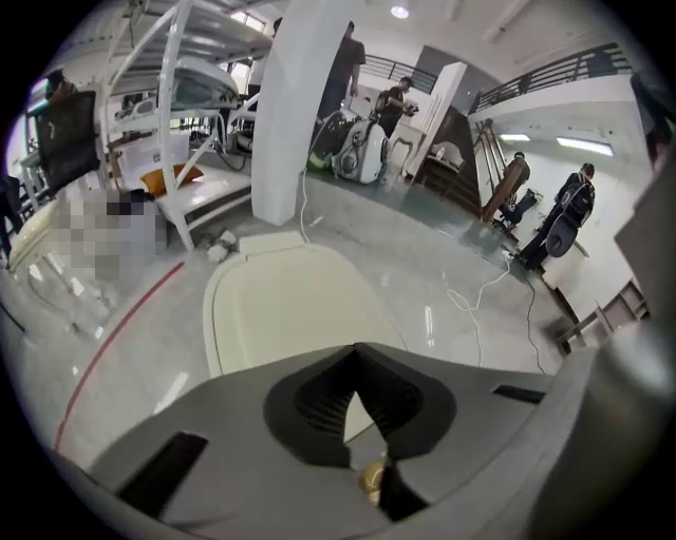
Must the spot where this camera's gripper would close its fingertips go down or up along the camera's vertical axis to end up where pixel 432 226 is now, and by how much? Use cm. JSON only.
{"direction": "up", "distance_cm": 27.9}

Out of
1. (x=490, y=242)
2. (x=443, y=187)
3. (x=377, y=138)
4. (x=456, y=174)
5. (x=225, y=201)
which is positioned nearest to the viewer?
(x=225, y=201)

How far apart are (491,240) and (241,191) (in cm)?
210.6

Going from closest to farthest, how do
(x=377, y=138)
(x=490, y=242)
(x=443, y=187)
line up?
(x=377, y=138), (x=490, y=242), (x=443, y=187)

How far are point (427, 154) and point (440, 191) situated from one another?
2.136 ft

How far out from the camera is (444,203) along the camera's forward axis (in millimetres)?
1608

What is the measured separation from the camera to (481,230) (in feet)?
4.525

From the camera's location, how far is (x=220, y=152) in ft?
2.604

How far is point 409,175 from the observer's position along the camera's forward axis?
1.982 metres

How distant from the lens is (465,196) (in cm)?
214.7

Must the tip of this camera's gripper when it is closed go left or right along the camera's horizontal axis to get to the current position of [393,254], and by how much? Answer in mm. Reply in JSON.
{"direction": "right", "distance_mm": 280}

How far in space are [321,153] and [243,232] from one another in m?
0.618

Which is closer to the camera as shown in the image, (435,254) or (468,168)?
(435,254)

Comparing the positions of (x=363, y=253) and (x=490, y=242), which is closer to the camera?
(x=363, y=253)

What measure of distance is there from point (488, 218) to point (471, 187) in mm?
682

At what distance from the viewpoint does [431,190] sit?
203.0 centimetres

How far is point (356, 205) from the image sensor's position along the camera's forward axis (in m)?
0.829

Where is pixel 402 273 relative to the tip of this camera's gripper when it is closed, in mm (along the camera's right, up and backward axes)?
(319, 11, -782)

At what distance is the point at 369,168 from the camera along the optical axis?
35.01 inches

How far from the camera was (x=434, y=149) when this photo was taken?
1579 mm

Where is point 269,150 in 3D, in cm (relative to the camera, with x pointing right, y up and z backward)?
(-35.6, 54.1, -60.1)

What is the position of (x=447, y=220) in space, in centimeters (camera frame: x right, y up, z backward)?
(74.9, 33.9, -104.7)

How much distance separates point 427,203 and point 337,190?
0.874 m

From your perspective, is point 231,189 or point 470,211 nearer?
point 231,189

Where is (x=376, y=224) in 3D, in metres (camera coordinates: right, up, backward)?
(0.168, 0.237, -0.865)

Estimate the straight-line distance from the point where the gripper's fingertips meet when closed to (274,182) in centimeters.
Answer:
84.9

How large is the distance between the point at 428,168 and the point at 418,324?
2067 millimetres
